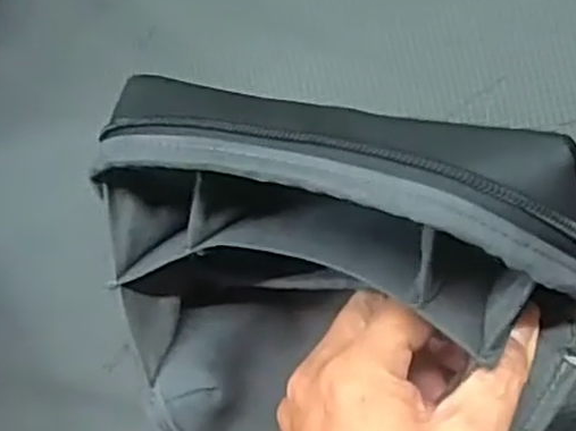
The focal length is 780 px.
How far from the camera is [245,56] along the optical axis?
380 millimetres

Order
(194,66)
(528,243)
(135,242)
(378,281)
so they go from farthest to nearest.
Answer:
1. (194,66)
2. (135,242)
3. (378,281)
4. (528,243)

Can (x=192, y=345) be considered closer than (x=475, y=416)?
No

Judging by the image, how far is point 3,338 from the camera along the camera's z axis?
41.4 centimetres

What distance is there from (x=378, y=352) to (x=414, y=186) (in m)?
0.058

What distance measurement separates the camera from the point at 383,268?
9.84 inches

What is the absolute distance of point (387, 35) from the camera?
0.361m

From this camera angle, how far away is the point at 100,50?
397 mm

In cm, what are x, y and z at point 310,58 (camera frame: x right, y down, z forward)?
(1.1, -7.4, 37.0)

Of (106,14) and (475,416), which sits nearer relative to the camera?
(475,416)

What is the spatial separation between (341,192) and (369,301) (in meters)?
0.072

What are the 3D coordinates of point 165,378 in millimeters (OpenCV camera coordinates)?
(-45, 61, 296)

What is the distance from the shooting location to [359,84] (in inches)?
14.26

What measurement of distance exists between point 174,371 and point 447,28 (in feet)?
0.635

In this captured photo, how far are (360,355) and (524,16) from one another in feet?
0.628

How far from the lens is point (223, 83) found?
387 mm

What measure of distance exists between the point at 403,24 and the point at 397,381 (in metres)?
0.188

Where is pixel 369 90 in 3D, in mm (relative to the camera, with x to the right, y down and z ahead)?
(38, -58, 361)

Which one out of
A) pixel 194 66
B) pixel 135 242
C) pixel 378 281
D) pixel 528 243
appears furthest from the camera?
pixel 194 66

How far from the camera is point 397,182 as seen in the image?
8.42 inches

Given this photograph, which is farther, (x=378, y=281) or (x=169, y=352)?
(x=169, y=352)

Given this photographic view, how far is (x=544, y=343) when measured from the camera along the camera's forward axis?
0.858ft

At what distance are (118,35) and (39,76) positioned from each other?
47 mm
